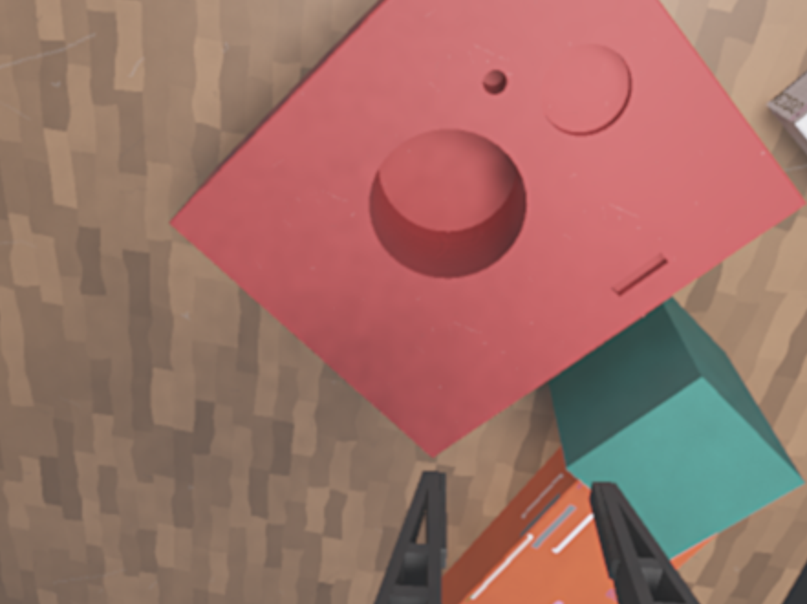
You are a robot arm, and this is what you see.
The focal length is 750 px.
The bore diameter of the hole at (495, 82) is 7 mm.
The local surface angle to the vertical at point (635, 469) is 90°.
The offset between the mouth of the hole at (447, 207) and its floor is 39 mm.
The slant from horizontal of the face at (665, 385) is 90°.
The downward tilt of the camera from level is 62°.
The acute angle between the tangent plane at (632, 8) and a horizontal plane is 0°.
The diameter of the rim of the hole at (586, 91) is 25 mm.
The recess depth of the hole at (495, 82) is 13 mm.
